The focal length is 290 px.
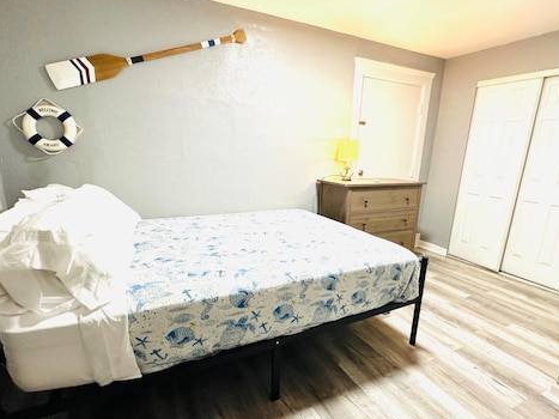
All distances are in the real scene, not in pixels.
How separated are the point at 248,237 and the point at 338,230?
68cm

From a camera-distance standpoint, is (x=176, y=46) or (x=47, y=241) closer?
(x=47, y=241)

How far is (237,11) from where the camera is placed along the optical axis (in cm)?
252

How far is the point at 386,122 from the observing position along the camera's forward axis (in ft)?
11.3

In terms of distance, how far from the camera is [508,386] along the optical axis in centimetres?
157

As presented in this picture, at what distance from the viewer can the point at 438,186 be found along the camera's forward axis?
375 centimetres

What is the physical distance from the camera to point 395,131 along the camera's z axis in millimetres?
3525

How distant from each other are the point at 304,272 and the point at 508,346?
63.7 inches

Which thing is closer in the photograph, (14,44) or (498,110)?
(14,44)

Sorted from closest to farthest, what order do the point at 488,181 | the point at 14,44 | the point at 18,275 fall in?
the point at 18,275, the point at 14,44, the point at 488,181

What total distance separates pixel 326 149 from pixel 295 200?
640mm

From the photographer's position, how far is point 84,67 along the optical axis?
2.12 m

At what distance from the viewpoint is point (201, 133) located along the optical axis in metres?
2.56

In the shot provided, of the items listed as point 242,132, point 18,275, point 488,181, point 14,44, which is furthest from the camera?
point 488,181

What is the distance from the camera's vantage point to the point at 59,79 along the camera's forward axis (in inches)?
81.8

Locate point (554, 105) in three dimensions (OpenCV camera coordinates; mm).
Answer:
(2562, -952, 2710)

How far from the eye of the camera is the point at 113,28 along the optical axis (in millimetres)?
2202

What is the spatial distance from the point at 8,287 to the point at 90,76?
66.6 inches

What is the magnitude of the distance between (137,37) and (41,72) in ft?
2.25

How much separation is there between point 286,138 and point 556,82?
99.8 inches

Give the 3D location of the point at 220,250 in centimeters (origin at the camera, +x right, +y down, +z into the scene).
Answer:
(-35, 25, 173)

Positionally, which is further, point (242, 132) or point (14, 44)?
point (242, 132)

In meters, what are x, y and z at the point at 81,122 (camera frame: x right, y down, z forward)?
(-1.43, -0.62, 2.19)
